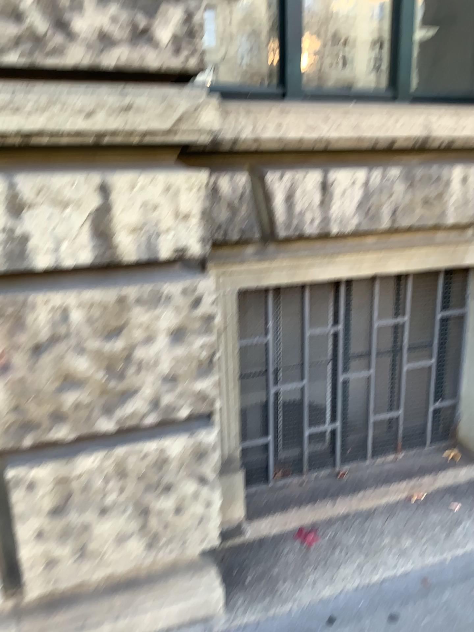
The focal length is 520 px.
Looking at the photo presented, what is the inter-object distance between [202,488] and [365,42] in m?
4.11

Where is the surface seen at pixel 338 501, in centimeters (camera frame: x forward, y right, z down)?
(241, 47, 88)

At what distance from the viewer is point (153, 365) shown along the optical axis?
158 centimetres

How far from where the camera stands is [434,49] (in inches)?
123

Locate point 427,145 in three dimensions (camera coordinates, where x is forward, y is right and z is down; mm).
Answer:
(2125, 775, -662)

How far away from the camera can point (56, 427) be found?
5.03ft

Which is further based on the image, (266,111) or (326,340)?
(326,340)

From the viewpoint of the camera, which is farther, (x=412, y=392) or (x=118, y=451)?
(x=412, y=392)

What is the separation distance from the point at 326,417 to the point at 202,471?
3.09 ft

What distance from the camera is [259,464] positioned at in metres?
2.43

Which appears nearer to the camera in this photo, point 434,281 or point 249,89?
point 249,89

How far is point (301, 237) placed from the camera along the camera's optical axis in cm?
204

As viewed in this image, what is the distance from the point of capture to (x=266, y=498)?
2387mm

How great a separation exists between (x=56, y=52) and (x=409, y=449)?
2.41m

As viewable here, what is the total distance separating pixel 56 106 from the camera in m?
1.31

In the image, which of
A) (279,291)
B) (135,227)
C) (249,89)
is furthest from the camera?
(279,291)

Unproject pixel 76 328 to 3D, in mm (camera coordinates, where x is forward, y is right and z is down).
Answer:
(1478, -450, 54)

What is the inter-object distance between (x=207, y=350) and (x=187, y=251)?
12.6 inches

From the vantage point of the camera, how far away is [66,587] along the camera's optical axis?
169cm

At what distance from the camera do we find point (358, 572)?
207cm

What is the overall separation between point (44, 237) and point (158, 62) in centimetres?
56

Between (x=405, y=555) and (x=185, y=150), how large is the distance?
5.95ft

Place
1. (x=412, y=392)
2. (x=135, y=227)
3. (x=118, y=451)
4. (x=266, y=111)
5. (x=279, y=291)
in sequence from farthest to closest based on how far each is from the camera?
(x=412, y=392) → (x=279, y=291) → (x=266, y=111) → (x=118, y=451) → (x=135, y=227)
